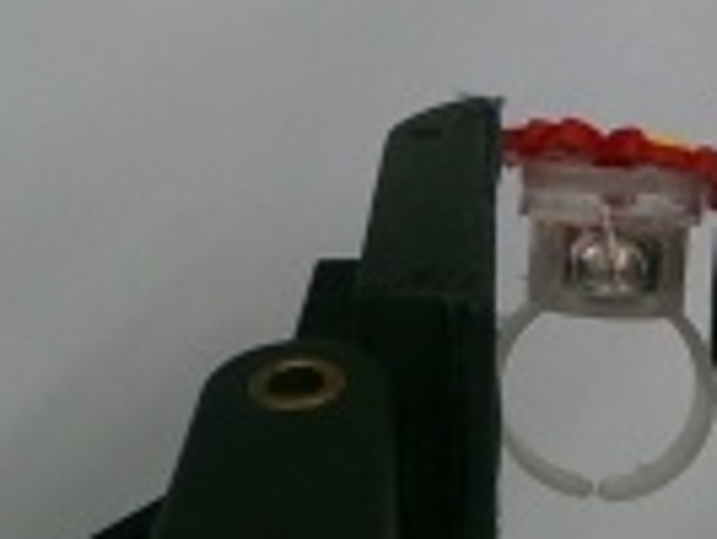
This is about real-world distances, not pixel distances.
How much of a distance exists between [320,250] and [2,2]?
0.082m

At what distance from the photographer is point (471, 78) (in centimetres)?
22.9

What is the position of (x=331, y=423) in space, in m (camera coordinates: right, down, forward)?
(-0.001, 0.009, 0.069)

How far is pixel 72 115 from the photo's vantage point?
227 mm

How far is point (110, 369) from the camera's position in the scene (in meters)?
0.210

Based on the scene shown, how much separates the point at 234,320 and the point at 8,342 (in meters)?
0.038

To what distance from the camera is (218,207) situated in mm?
220

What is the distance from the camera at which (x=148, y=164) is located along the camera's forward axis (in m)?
0.223

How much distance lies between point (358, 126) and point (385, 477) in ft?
0.542

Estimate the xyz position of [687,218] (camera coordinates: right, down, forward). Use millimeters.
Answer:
(28, -4, 96)

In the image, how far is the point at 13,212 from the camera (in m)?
0.220

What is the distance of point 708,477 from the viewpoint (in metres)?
0.200

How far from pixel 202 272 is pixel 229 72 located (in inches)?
1.61

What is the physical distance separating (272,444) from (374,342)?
12 mm

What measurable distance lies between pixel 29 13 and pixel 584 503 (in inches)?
5.55

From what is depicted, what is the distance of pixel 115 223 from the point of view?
219 mm

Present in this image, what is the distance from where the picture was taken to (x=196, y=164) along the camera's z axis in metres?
0.223

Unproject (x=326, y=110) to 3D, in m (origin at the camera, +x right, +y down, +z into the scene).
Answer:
(-0.006, -0.031, 0.227)
